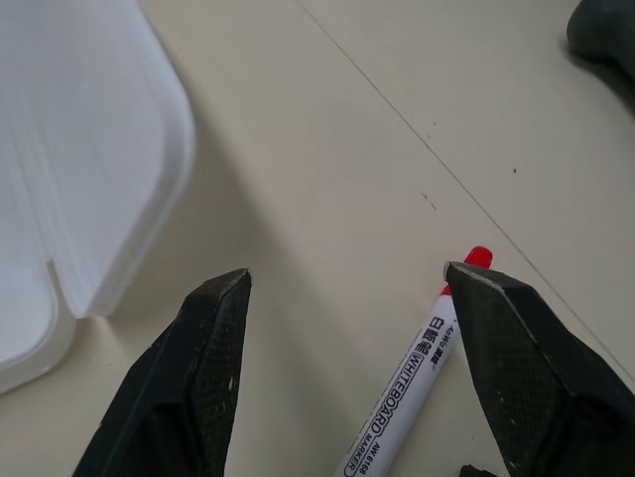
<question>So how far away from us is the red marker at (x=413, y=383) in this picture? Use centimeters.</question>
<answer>14.1</answer>
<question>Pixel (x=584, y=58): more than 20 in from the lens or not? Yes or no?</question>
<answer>No</answer>
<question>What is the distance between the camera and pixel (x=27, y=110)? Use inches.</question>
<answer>7.0</answer>
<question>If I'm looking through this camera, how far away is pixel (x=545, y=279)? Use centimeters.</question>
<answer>19.1</answer>
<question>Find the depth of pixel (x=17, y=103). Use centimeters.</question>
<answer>18.2</answer>
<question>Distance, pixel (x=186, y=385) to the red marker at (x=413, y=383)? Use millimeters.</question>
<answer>103</answer>
